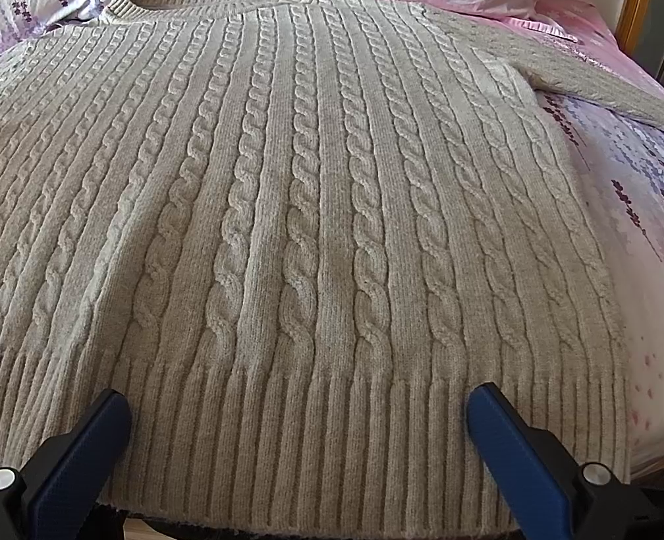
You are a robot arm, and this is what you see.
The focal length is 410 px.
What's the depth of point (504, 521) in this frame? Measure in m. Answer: Approximately 0.087m
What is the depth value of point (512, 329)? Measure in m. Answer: Approximately 0.119m
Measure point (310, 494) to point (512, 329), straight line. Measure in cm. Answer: Approximately 7.8cm
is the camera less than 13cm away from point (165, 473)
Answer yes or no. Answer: Yes
